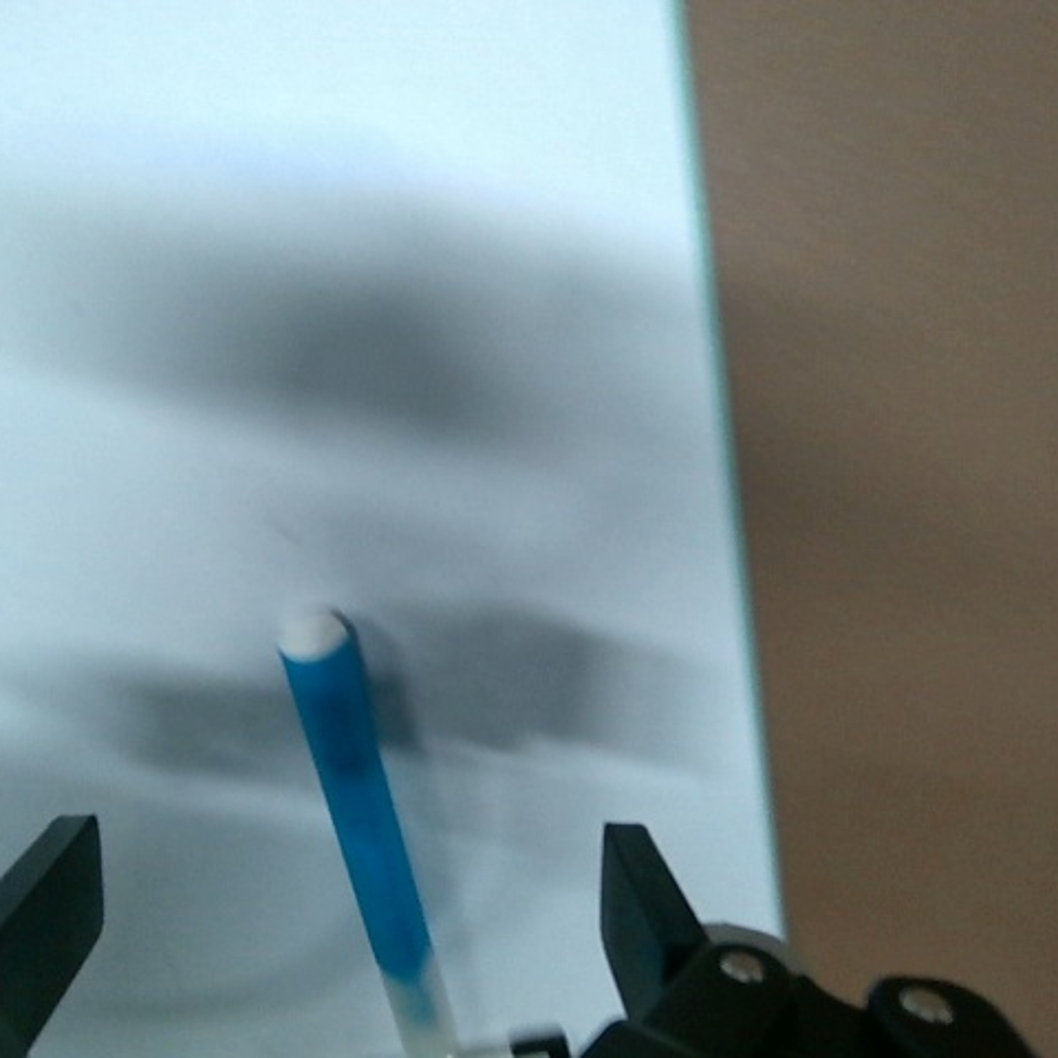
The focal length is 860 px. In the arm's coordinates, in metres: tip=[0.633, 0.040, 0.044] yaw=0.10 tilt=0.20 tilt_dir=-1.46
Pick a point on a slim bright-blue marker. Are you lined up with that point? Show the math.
Slim bright-blue marker: at (318, 649)
Spot straight below the gripper: (366, 745)
Gap right in the image: about -0.010 m
Gap up in the image: about 0.024 m
Image right, in the arm's axes = (cos(yaw), sin(yaw)) = (cos(0.10), sin(0.10)) = (0.995, 0.100)
Image up, in the arm's axes = (-sin(yaw), cos(yaw)) = (-0.100, 0.995)
Move = gap right * image right + gap up * image up = -0.010 * (0.995, 0.100) + 0.024 * (-0.100, 0.995) = (-0.012, 0.023) m
Target = tip + move = (0.633, 0.040) + (-0.012, 0.023) = (0.621, 0.063) m
Distance to move = sqrt((-0.012)^2 + 0.023^2) = 0.026 m
Lined up (within 0.02 m)? 0.026 >= 0.02, so no
